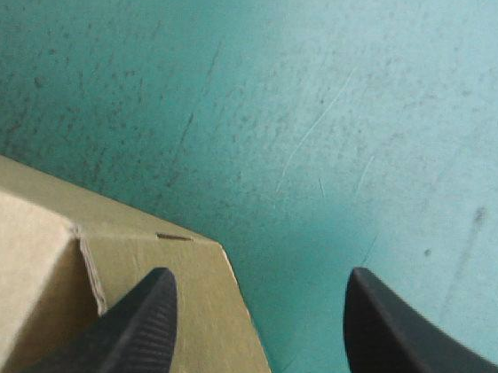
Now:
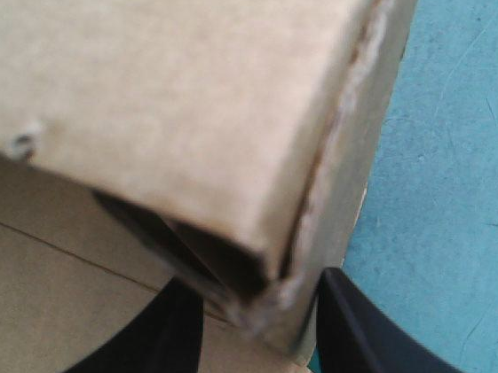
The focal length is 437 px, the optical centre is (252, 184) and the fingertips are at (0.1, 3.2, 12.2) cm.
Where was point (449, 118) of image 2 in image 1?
[288, 194]
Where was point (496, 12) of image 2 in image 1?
[338, 95]
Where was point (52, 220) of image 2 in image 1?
out of view
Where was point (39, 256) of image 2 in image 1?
out of view
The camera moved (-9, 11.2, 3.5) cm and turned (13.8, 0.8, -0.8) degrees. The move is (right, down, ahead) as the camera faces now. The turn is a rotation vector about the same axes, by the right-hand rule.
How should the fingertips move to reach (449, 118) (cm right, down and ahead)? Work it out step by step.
In image 1: (288, 194)
Lens distortion: small
With the camera's turn undone = (288, 194) rotated by (-13.8, -0.8, 0.8) degrees = (282, 302)
Parallax in y = 302 − 118 = 184 px
Pixels from centre = 302 − 184 = 118 px
Depth = (focal length × move down − pixels from centre × move ahead) / parallax = (437 × 11.2 − 118 × 3.5) / 184 = (4894.4 − 413) / 184 = 4481.4 / 184 = 24.4 cm
Right of the camera ≈ 10.8 cm
Down from the camera ≈ -3.6 cm
From the fingertips = (right, down, depth) − fingertips = (10.8, -3.6, 24.4) − (0.1, 3.2, 12.2) = (10.7, -6.8, 12.2) cm
Between the fingers? no
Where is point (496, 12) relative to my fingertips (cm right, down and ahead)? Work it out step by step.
In image 1: (338, 95)
Lens distortion: small
With the camera's turn undone = (338, 95) rotated by (-13.8, -0.8, 0.8) degrees = (331, 203)
Parallax in y = 203 − 12 = 191 px
Pixels from centre = 203 − 184 = 19 px
Depth = (focal length × move down − pixels from centre × move ahead) / parallax = (437 × 11.2 − 19 × 3.5) / 191 = (4894.4 − 66.5) / 191 = 4827.9 / 191 = 25.3 cm
Right of the camera ≈ 14.0 cm
Down from the camera ≈ -9.8 cm
From the fingertips = (right, down, depth) − fingertips = (14.0, -9.8, 25.3) − (0.1, 3.2, 12.2) = (13.9, -13.0, 13.1) cm
Between the fingers? no
